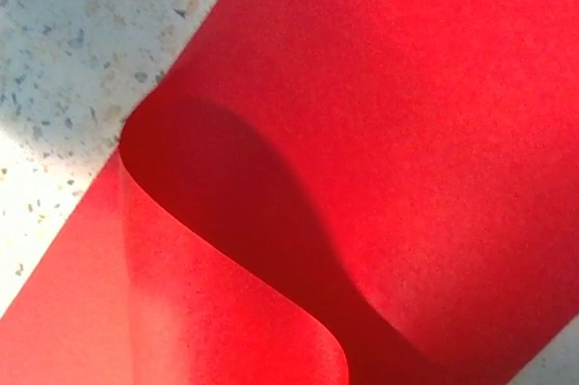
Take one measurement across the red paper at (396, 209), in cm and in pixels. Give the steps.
Real size ≈ 9.6 cm
Opposite edges: (207, 19), (537, 351)
Size in pixels = √((537 - 207)² + (351 - 19)²) = 468 px
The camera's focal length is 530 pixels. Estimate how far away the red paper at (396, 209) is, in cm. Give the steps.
Depth = focal length × real size / size in pixels = 530 × 9.6 / 468 = 10.9 cm
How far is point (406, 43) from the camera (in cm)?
10.1
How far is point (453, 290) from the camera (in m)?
0.098
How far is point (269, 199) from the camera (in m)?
0.109
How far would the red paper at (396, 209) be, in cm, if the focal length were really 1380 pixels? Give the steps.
Depth = focal length × real size / size in pixels = 1380 × 9.6 / 468 = 28.3 cm
